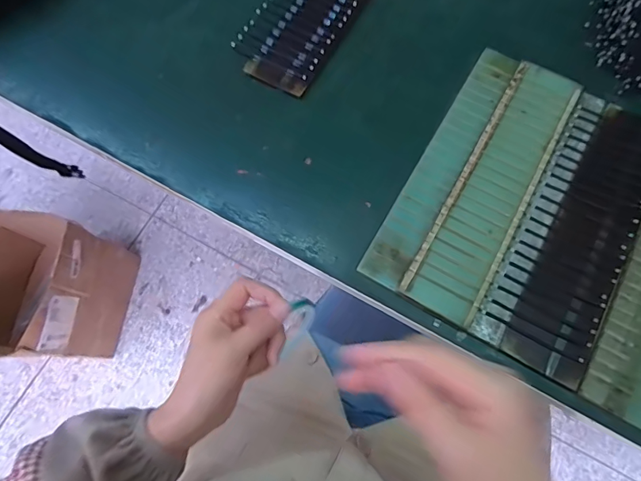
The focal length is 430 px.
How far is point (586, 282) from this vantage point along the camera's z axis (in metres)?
0.348

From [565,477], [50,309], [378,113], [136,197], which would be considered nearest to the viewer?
[378,113]

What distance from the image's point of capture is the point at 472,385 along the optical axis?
0.685ft

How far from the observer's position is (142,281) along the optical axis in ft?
3.763

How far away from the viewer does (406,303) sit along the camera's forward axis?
0.354 meters

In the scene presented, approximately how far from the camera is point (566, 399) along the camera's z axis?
1.060 feet

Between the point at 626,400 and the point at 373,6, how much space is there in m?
0.431

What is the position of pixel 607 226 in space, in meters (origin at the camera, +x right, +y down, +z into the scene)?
(0.252, -0.012, 0.364)

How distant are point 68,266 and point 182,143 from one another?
2.033 ft

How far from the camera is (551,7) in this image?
440mm

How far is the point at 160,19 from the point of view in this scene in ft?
1.457

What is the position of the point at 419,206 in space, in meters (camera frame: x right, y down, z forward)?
(0.087, -0.030, 0.375)

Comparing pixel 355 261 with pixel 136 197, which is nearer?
pixel 355 261

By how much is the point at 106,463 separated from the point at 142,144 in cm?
26.5

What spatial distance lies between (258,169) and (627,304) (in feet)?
1.106

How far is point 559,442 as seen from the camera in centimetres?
99.1

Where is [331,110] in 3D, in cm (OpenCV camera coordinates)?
(1.1, -12.4, 41.4)

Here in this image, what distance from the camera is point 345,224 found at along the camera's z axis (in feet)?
1.245

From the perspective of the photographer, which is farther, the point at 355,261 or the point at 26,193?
the point at 26,193

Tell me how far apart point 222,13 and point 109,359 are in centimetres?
92.7

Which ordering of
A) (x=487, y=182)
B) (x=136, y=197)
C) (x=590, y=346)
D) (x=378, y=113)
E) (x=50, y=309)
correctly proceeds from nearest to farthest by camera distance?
(x=590, y=346)
(x=487, y=182)
(x=378, y=113)
(x=50, y=309)
(x=136, y=197)

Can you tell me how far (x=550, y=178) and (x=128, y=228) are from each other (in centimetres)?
110.2

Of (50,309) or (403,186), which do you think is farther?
(50,309)
